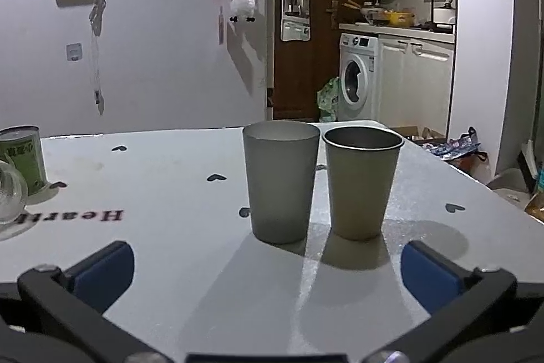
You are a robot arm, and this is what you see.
The direct distance between the grey tumbler near <280, 182> and the beige tumbler near <360, 182> works out to 0.076 meters.
The beige tumbler near <360, 182> measures 0.064 meters across.
At its longest, the beige tumbler near <360, 182> measures roughly 0.122 meters.
